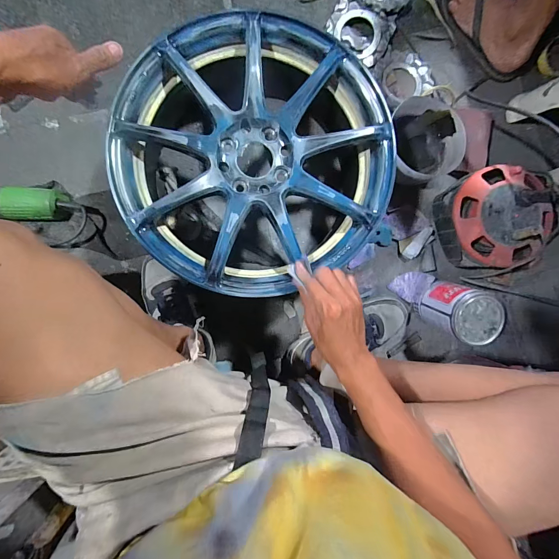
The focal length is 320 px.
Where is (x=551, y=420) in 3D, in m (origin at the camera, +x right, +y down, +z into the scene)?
(0.288, 0.148, 0.361)

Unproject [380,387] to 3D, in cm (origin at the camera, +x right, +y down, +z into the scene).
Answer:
(12.4, 13.2, 40.7)

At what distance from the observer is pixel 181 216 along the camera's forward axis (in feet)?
2.065

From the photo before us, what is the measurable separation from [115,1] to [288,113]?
49.3 cm

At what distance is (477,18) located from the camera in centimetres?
63.6

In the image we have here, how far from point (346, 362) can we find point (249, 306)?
319mm

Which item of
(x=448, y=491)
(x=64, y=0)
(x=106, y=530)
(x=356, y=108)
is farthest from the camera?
(x=64, y=0)

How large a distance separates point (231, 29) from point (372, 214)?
360 mm

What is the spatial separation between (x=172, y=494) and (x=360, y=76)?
594mm

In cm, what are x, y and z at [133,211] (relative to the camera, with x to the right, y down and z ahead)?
(-21.6, -10.2, 45.3)

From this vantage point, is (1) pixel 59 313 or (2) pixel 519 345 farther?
(2) pixel 519 345

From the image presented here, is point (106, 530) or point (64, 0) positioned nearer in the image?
point (106, 530)

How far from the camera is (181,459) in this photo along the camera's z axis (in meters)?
0.322

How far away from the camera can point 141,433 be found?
31.1 centimetres

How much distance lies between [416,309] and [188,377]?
1.768 feet

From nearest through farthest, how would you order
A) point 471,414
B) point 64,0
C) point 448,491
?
point 448,491 < point 471,414 < point 64,0

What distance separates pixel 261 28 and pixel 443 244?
535mm

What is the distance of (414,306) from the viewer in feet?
2.344

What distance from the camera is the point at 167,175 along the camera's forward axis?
606mm

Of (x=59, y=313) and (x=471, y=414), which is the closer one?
(x=59, y=313)

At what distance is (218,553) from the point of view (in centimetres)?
23.5

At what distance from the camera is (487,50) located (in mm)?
658

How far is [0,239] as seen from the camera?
0.239 m
